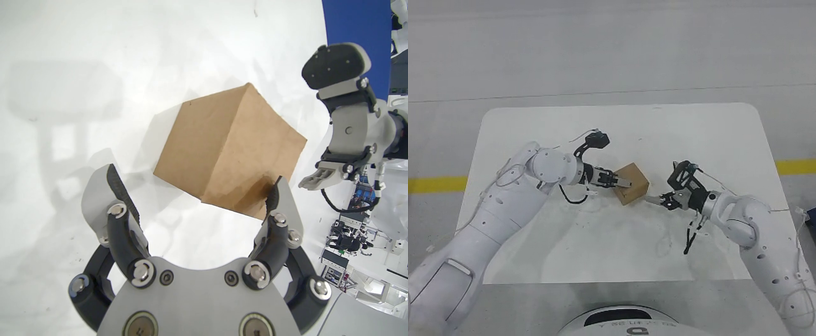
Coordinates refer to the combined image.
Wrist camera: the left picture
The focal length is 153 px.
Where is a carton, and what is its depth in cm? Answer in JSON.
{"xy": [229, 149], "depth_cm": 9.4}
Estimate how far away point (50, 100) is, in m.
0.096
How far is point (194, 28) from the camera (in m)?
0.144
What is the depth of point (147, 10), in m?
0.117
